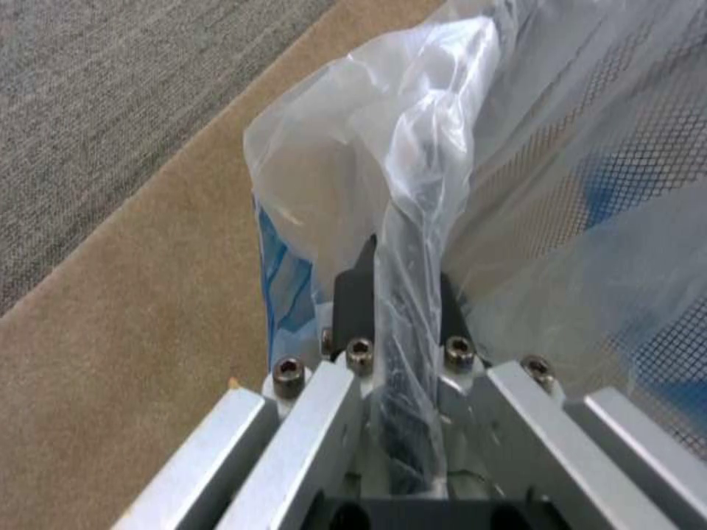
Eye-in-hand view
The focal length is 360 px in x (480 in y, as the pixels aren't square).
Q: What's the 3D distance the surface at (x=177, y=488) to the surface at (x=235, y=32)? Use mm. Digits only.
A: 589
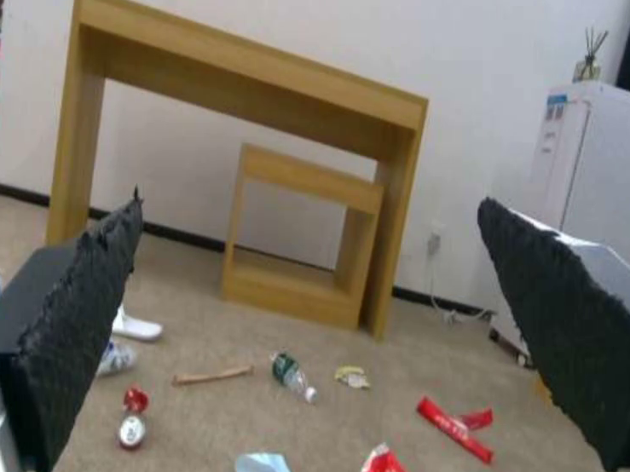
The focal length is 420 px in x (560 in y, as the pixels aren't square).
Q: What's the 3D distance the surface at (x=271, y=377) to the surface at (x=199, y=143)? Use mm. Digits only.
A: 1161
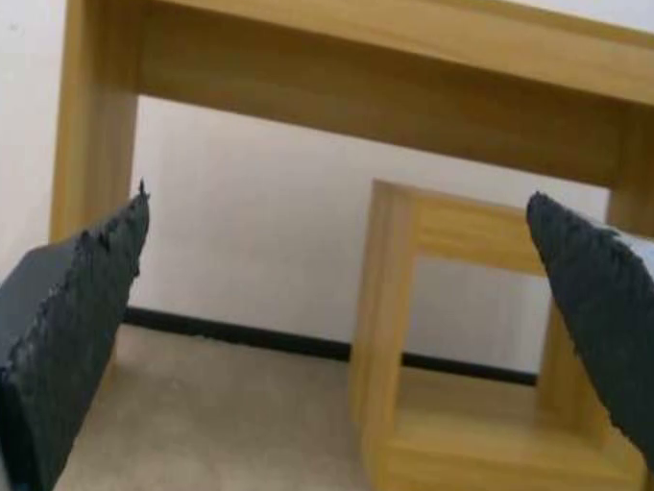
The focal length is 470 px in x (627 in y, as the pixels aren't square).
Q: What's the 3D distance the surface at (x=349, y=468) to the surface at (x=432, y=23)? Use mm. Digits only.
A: 688
